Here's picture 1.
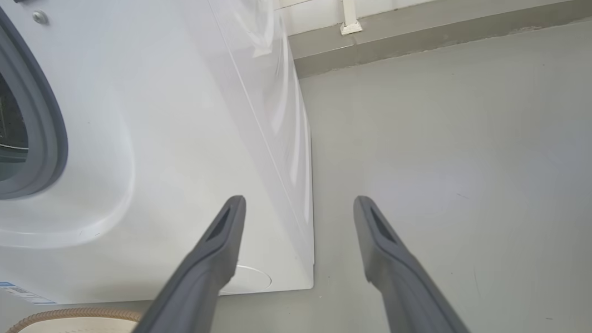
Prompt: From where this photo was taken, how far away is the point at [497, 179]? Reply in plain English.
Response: Looking through the camera, the point at [497, 179] is about 47.4 cm away.

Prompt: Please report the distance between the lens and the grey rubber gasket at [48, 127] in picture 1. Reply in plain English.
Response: The z-distance from the camera to the grey rubber gasket at [48, 127] in picture 1 is 21.4 cm.

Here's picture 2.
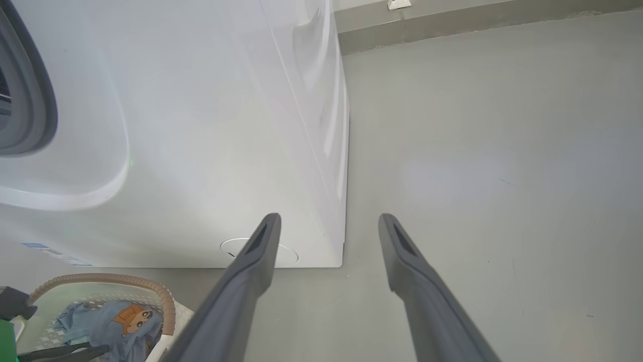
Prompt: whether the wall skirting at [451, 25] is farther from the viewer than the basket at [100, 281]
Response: Yes

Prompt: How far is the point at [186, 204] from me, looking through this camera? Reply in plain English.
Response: The z-distance from the camera to the point at [186, 204] is 23.2 cm.

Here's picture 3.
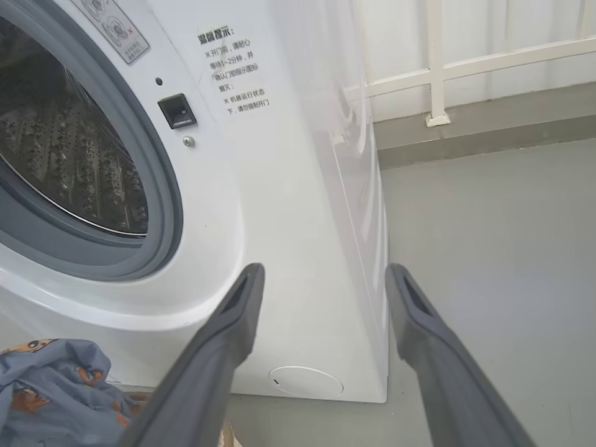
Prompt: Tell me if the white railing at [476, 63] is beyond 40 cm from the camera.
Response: Yes

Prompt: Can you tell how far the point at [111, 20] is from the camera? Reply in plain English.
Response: The depth of the point at [111, 20] is 18.8 cm.

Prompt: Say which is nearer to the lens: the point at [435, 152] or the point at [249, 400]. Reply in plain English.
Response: Depth-wise, of the point at [435, 152] and the point at [249, 400], the nearer is the point at [249, 400].

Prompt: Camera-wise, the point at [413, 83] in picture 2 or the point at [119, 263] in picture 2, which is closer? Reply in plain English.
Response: Measured from the camera, the closer of the point at [413, 83] in picture 2 and the point at [119, 263] in picture 2 is the point at [119, 263] in picture 2.

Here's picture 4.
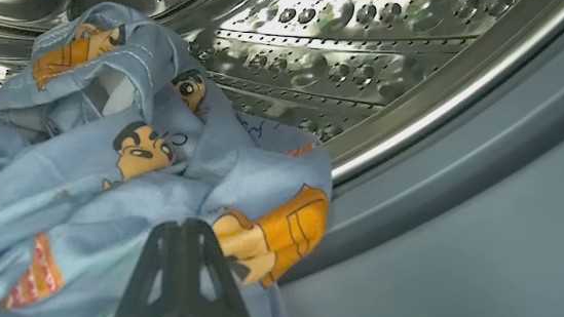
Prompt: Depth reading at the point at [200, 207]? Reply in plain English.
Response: Looking through the camera, the point at [200, 207] is about 14.2 cm away.

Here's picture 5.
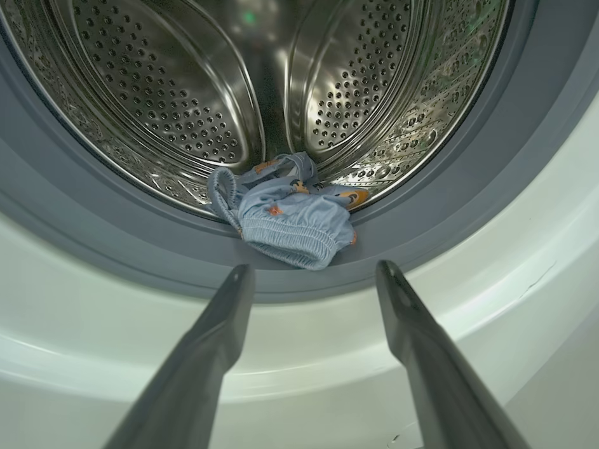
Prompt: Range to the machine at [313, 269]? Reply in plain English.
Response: The estimated depth of the machine at [313, 269] from the camera is 20.3 cm.

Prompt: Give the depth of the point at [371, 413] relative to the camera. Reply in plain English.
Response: Looking through the camera, the point at [371, 413] is about 28.7 cm away.

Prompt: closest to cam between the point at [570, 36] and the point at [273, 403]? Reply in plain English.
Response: Depth-wise, of the point at [570, 36] and the point at [273, 403], the nearer is the point at [570, 36].

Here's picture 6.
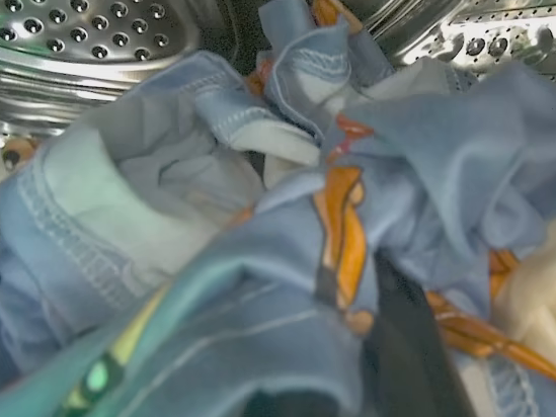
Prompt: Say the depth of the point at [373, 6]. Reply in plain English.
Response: As far as I can tell, the point at [373, 6] is 36.1 cm from the camera.

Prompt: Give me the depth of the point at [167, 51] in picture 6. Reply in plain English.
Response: The range from the camera to the point at [167, 51] in picture 6 is 37.6 cm.

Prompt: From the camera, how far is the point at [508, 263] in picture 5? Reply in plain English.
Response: The camera is separated from the point at [508, 263] in picture 5 by 22.1 cm.

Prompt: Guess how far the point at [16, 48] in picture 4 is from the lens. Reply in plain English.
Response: The point at [16, 48] in picture 4 is at a depth of 39.0 cm.

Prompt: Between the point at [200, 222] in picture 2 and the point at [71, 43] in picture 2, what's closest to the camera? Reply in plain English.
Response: Comparing the point at [200, 222] in picture 2 with the point at [71, 43] in picture 2, the nearer to the camera is the point at [71, 43] in picture 2.

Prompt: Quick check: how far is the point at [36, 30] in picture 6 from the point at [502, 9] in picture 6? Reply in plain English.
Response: A straight line from the point at [36, 30] in picture 6 to the point at [502, 9] in picture 6 would be 31.7 cm long.

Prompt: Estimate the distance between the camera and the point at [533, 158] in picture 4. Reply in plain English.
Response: Looking through the camera, the point at [533, 158] in picture 4 is about 15.4 cm away.

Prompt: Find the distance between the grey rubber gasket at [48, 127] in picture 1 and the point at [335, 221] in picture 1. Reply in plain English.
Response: Taking depth into account, the grey rubber gasket at [48, 127] in picture 1 and the point at [335, 221] in picture 1 are 41.9 cm apart.

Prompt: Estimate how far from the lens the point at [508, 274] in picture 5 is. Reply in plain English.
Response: The camera sees the point at [508, 274] in picture 5 at a depth of 22.5 cm.

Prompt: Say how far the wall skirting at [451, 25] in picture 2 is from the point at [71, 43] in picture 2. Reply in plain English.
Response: The vector from the wall skirting at [451, 25] in picture 2 to the point at [71, 43] in picture 2 has a length of 84.3 cm.

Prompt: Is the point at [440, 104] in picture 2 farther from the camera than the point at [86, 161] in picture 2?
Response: Yes

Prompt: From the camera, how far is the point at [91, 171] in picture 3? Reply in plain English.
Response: The estimated depth of the point at [91, 171] in picture 3 from the camera is 57.3 cm.

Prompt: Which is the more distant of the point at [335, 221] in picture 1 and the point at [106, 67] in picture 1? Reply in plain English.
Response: Comparing the point at [106, 67] in picture 1 and the point at [335, 221] in picture 1, the more distant object is the point at [335, 221] in picture 1.

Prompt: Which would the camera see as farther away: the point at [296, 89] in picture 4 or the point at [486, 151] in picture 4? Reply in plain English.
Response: Of the point at [296, 89] in picture 4 and the point at [486, 151] in picture 4, the one farther from the camera is the point at [296, 89] in picture 4.

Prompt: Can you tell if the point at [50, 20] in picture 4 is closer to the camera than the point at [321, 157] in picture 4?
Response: No

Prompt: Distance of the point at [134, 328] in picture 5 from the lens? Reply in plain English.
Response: The camera sees the point at [134, 328] in picture 5 at a depth of 19.2 cm.

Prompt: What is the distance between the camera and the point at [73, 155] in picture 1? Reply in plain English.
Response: Along the camera's viewing axis, the point at [73, 155] in picture 1 is 24.1 cm out.

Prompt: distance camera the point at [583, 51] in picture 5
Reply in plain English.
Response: The point at [583, 51] in picture 5 appears at a camera distance of 13.8 cm.

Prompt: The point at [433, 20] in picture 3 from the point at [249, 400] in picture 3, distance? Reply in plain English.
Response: The point at [249, 400] in picture 3 lies at a distance from the point at [433, 20] in picture 3 of about 92.3 cm.

